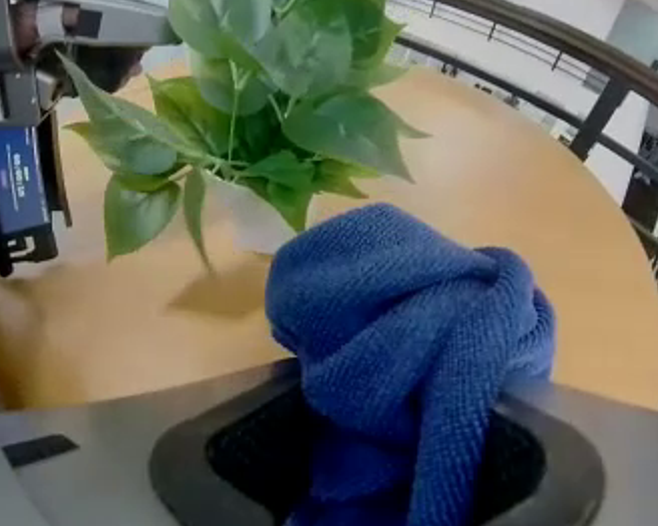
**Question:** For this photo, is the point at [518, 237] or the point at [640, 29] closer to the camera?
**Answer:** point at [518, 237]

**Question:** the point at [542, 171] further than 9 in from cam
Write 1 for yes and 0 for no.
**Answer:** 1

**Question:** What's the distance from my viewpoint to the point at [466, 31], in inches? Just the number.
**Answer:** 188.5

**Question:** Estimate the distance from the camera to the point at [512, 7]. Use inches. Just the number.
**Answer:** 22.2

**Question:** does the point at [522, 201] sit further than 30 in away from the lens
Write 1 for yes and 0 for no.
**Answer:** 0

